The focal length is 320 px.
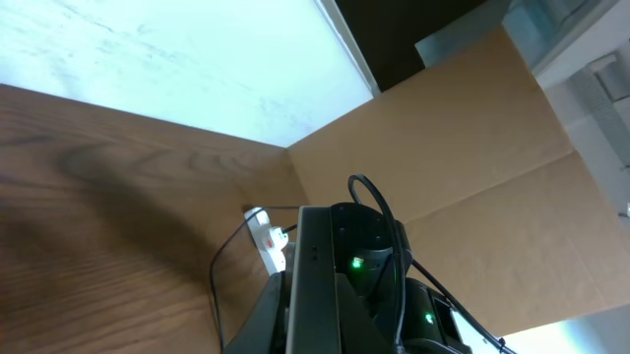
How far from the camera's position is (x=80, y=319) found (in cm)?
33.9

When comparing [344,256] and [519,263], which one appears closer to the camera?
[344,256]

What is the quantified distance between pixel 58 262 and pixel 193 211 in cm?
23.9

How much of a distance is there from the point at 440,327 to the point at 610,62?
155.70 inches

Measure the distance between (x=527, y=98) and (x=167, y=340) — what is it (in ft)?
3.29

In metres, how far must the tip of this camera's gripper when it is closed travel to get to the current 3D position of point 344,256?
0.14

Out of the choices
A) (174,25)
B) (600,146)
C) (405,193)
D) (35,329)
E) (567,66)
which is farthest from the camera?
(600,146)

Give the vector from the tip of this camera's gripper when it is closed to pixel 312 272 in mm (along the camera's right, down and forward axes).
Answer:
(0, -9, -12)

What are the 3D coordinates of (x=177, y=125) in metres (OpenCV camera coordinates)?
(-0.284, -0.105, 0.647)

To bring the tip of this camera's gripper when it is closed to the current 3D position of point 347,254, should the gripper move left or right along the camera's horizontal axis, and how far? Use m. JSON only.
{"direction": "right", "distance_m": 0.023}

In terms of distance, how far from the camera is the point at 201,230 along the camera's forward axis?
22.52 inches

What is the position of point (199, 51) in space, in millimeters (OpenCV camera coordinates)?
(-178, -189, 478)

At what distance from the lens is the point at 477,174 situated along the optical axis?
36.52 inches

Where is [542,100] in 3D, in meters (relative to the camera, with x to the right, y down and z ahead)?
(0.615, -0.209, 0.865)

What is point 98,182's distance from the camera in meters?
0.43

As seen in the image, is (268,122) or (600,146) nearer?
(268,122)

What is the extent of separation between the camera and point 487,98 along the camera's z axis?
91.3 cm

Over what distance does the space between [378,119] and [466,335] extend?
0.80 metres

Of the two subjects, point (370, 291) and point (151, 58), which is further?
point (151, 58)

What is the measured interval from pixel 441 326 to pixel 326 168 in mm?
828

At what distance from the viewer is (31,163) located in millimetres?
365

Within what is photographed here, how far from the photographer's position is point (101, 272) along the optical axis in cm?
38.2

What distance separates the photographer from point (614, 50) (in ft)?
9.25

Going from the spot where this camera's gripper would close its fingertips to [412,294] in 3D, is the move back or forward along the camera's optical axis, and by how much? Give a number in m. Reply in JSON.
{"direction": "forward", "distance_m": 0.207}

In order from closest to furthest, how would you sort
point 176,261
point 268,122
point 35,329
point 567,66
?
point 35,329 → point 176,261 → point 268,122 → point 567,66

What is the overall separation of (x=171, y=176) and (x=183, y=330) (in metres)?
0.26

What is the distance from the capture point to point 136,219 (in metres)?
0.46
